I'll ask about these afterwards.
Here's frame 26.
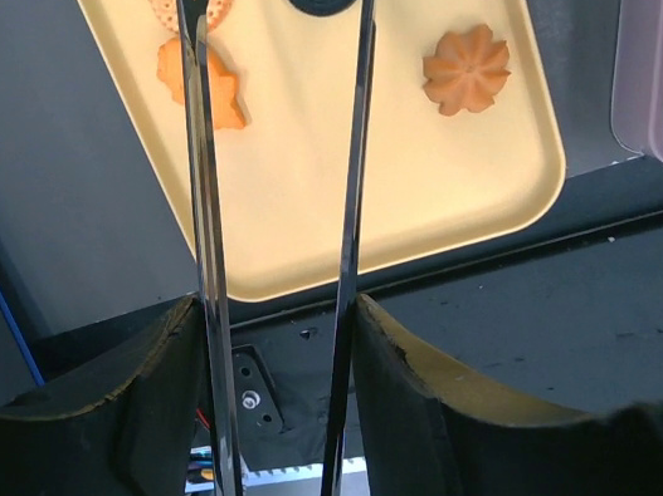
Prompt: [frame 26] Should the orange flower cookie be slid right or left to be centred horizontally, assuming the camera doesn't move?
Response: left

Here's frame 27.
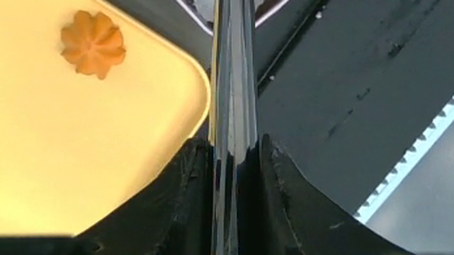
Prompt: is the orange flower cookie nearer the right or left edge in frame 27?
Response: left

